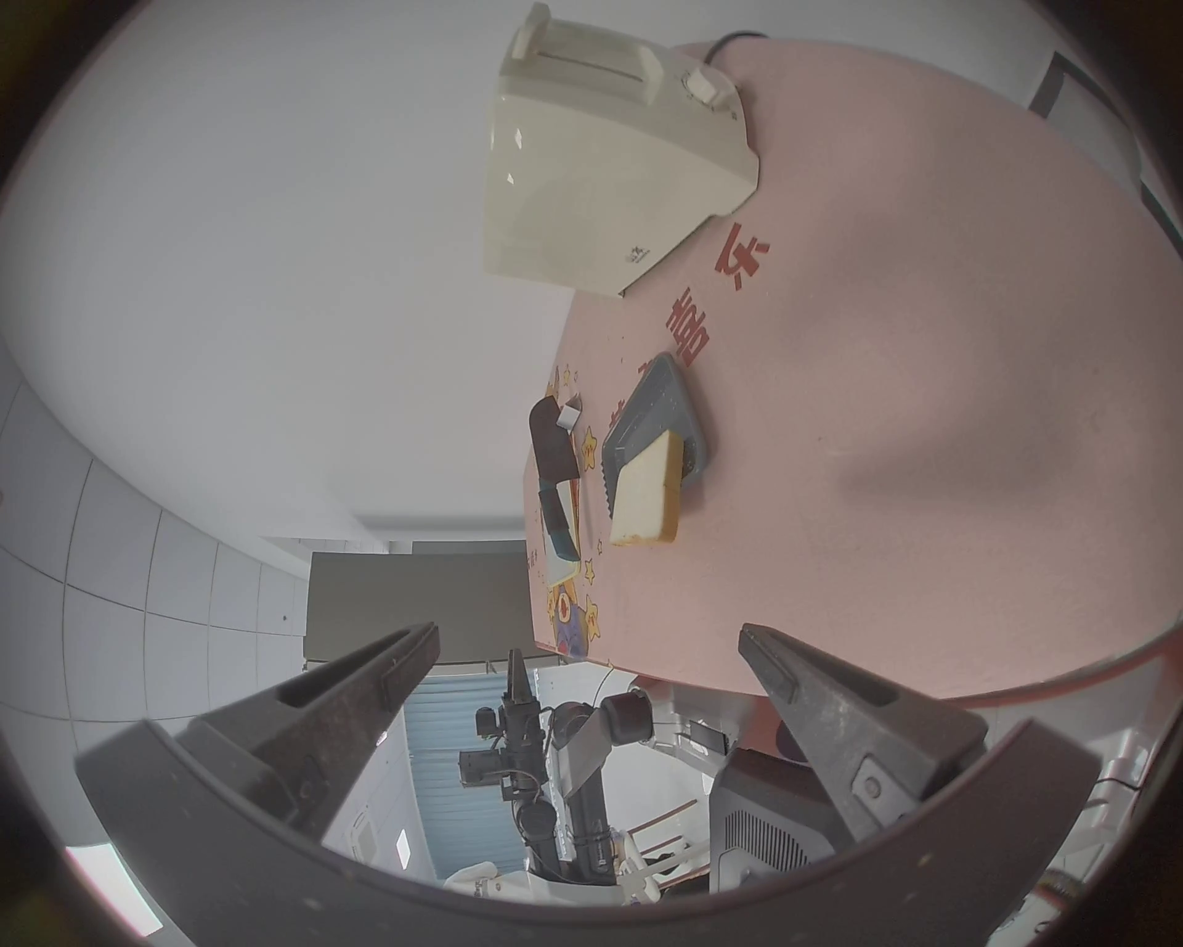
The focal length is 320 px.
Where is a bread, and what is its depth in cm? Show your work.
Position in the image: (647, 484)
Endpoints: (642, 544), (654, 440)
Apparent size = √((654 - 642)² + (544 - 440)²) = 105 px
Physical size ≈ 7.8 cm
Depth = focal length · physical size / apparent size = 320 · 7.8 / 105 = 23.8 cm
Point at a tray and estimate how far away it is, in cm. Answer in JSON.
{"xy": [659, 405], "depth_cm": 26.9}
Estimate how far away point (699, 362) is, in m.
0.218
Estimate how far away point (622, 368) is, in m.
0.349
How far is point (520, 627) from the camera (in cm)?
125.0
